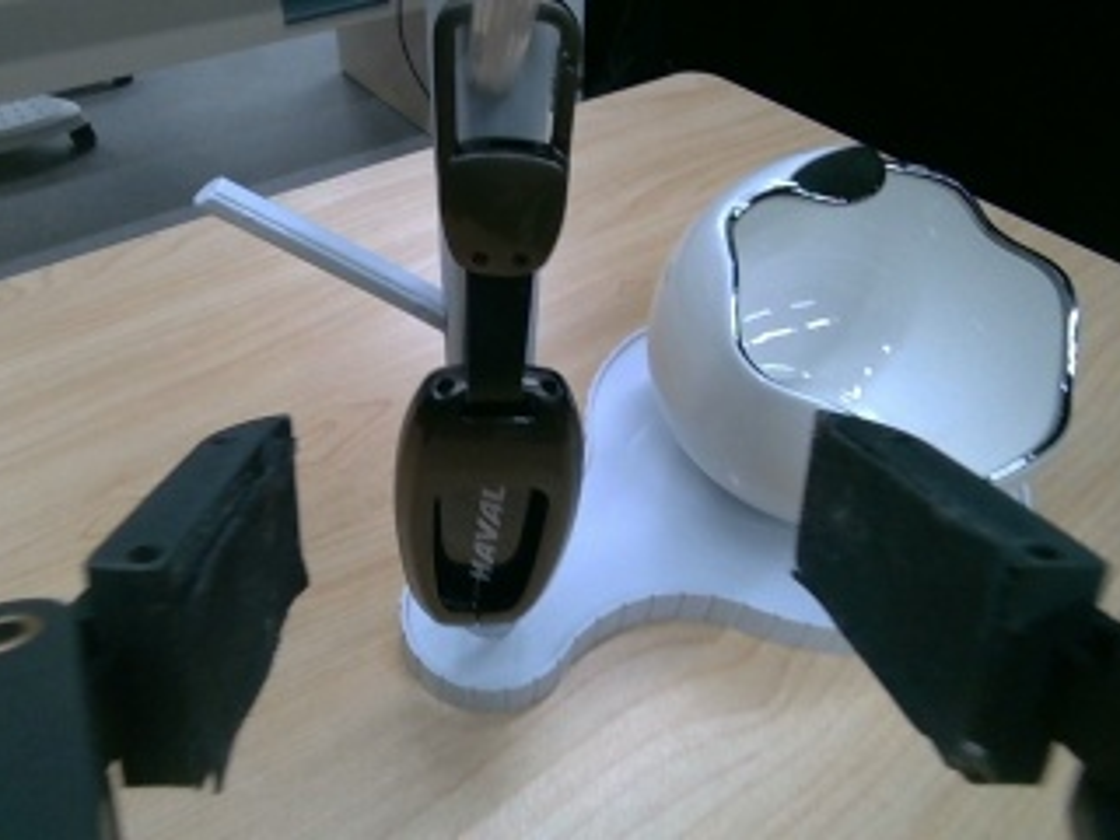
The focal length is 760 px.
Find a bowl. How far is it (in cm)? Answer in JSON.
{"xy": [852, 302], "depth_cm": 29.5}
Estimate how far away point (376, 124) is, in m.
1.835
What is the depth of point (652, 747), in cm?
22.9
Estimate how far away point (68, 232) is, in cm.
150.0
